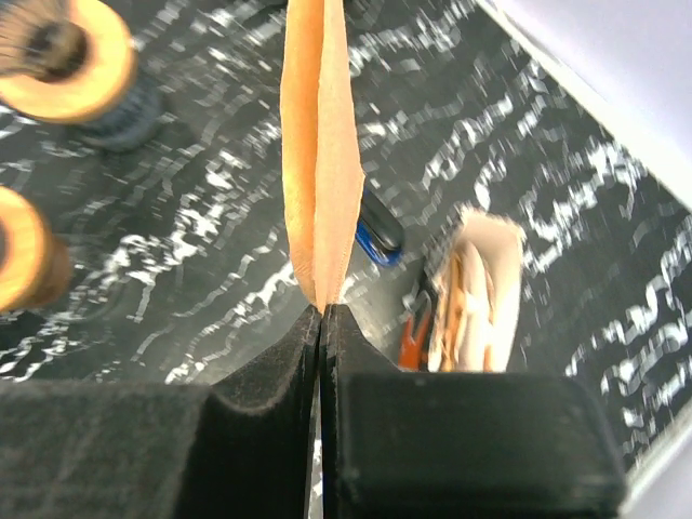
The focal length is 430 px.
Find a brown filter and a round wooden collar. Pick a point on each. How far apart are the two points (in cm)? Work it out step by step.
Brown filter: at (322, 172), depth ≈ 13.4 cm
Round wooden collar: at (80, 97), depth ≈ 35.8 cm
Offset in the image plane ≈ 24.6 cm
Depth offset = 35.8 - 13.4 = 22.4 cm
Distance = √(offset in the image plane² + depth offset²) = √(24.6² + 22.4²) = 33.3 cm
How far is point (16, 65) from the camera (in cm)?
35.8
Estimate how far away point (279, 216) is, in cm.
46.1
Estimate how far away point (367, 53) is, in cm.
50.0
